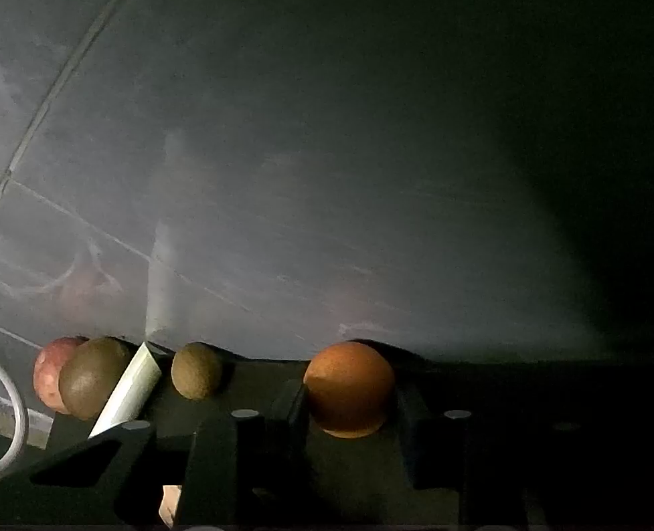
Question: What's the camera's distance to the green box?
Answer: not in view

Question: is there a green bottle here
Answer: no

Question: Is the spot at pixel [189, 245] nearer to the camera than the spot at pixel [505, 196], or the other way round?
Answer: the spot at pixel [505, 196]

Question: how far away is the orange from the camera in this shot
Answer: approx. 14.2 cm

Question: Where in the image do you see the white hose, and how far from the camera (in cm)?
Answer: [21, 416], 53.9 cm

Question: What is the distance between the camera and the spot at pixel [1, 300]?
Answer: approx. 34.2 cm

